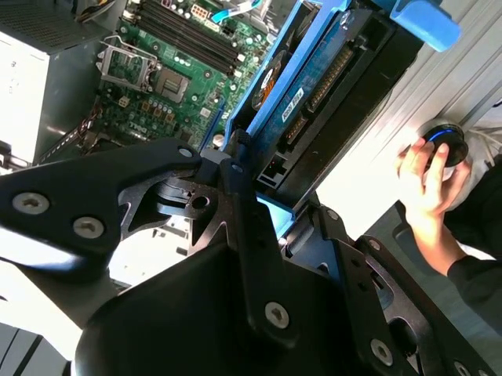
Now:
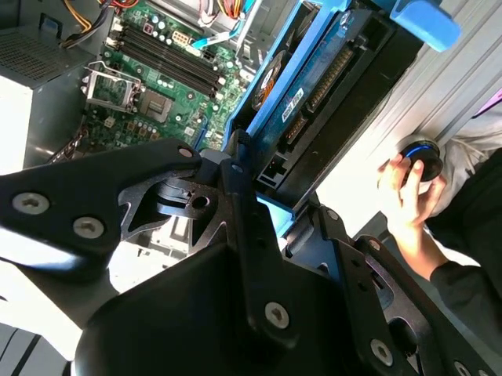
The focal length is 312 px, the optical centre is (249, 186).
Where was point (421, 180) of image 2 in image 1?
[445, 165]
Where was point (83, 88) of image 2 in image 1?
[98, 64]
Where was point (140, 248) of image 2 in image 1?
[155, 229]
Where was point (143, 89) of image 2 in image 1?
[160, 67]
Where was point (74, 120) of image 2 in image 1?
[87, 100]
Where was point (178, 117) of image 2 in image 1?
[194, 97]
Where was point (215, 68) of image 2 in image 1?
[234, 44]
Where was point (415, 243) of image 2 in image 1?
[434, 234]
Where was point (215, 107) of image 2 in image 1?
[232, 87]
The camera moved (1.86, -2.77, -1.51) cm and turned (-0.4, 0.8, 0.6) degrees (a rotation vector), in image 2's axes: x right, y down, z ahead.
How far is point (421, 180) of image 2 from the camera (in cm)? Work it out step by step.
Same point in image 1: (445, 165)
Lens distortion: small
With the camera's turn undone = (445, 165) rotated by (0.4, -0.8, -0.6) degrees = (439, 161)
Disparity in y = 161 - 180 = -19 px
Pixels from centre = 161 - 186 = -25 px
Depth = (focal length × move down - pixels from centre × move ahead) / disparity = (312 × (-2.77) - (-25) × (-1.51)) / (-19) = (-864.24 - 37.75) / (-19) = -901.99 / (-19) = 47.5 cm
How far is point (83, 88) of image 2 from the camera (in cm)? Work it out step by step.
Same point in image 1: (98, 64)
Lens distortion: small
With the camera's turn undone = (98, 64) rotated by (0.4, -0.8, -0.6) degrees = (91, 62)
Disparity in y = 62 - 88 = -26 px
Pixels from centre = 62 - 186 = -124 px
Depth = (focal length × move down - pixels from centre × move ahead) / disparity = (312 × (-2.77) - (-124) × (-1.51)) / (-26) = (-864.24 - 187.24) / (-26) = -1051.48 / (-26) = 40.4 cm
